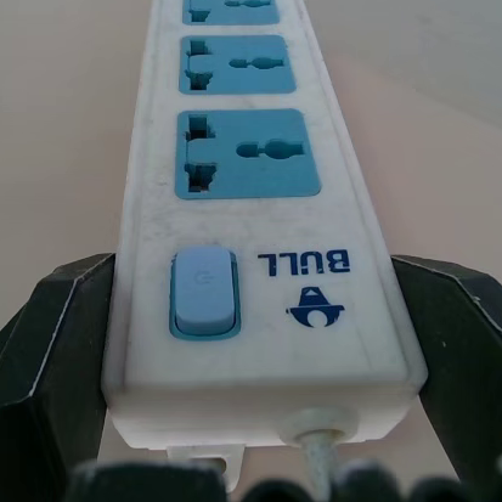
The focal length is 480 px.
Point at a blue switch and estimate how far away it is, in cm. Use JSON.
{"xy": [203, 291], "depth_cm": 8.4}
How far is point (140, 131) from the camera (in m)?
0.118
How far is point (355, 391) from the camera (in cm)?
7.6
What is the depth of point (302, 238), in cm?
9.4
